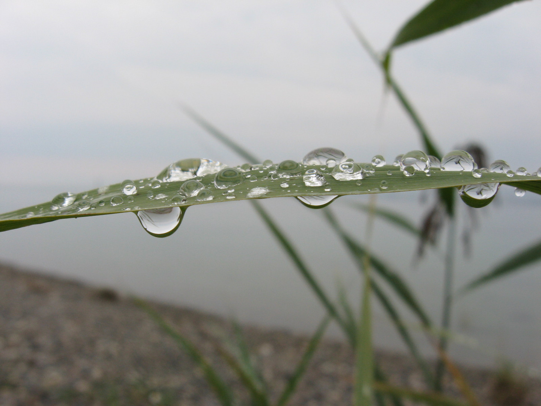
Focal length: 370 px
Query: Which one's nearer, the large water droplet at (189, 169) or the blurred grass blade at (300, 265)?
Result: the large water droplet
